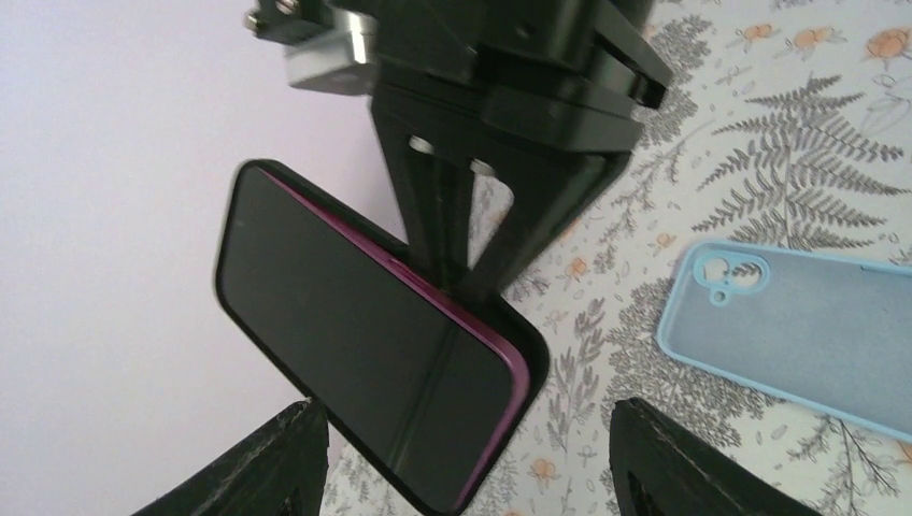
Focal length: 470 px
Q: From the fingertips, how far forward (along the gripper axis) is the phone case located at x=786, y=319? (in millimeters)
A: 138 millimeters
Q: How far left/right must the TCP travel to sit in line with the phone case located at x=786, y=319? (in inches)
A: right 6.7 inches
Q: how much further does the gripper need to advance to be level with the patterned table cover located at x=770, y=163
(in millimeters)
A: 211 millimeters
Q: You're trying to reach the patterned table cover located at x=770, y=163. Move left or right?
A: right
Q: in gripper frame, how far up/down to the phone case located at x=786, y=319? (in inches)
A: down 2.4 inches
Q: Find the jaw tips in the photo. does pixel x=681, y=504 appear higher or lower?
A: lower
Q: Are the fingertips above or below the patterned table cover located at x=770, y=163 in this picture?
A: below
